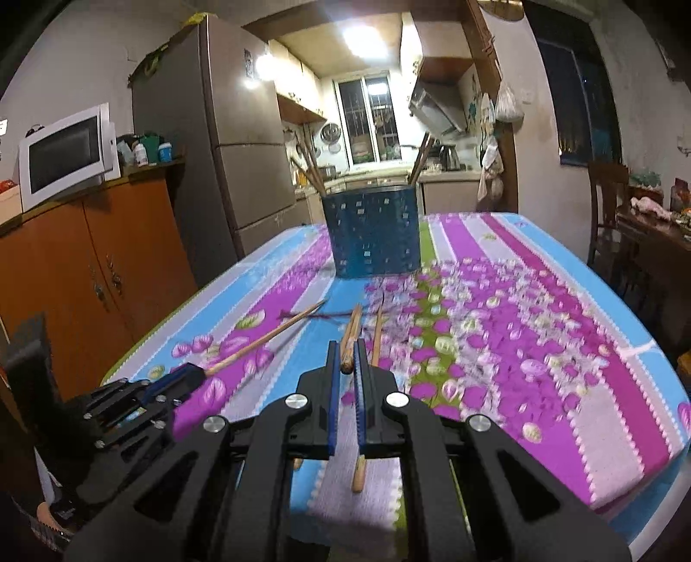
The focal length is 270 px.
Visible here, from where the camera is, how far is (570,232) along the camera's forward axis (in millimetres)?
1286

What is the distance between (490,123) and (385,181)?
1883 mm

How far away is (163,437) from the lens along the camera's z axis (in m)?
0.111

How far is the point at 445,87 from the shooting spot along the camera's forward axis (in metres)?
1.755

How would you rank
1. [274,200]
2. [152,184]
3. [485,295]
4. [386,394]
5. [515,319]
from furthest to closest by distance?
1. [274,200]
2. [152,184]
3. [485,295]
4. [515,319]
5. [386,394]

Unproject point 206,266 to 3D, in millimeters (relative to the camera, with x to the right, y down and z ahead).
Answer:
(-642, -86, 1085)

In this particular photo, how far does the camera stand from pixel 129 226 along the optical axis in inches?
26.82

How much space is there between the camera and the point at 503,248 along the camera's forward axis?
1.507ft

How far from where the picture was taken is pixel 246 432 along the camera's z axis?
7.0 centimetres

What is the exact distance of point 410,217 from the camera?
0.384 m

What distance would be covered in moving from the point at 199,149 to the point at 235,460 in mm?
1143

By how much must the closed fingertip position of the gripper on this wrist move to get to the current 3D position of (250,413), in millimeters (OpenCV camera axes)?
(-93, 83, 88)

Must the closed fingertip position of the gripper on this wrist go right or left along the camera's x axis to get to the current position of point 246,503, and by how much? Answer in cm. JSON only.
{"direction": "left", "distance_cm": 2.3}

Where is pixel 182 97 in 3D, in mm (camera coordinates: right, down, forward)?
(-710, -806, 749)

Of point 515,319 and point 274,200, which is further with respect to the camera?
point 274,200

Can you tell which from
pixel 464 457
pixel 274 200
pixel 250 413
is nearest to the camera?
pixel 464 457

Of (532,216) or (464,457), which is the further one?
(532,216)

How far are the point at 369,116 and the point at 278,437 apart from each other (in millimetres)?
3905

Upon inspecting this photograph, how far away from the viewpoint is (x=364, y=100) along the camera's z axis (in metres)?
3.036

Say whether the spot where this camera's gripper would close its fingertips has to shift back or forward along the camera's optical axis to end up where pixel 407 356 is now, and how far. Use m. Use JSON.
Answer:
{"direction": "forward", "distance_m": 0.128}

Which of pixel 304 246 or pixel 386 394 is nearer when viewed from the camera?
pixel 386 394

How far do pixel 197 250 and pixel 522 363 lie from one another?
1.228 meters

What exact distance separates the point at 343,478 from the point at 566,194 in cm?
190.8

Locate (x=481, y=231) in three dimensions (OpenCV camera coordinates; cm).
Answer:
(32.4, -13.2, 57.2)

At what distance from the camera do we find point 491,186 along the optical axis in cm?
137.6

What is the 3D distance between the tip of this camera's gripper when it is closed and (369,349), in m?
0.153

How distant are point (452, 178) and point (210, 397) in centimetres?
179.8
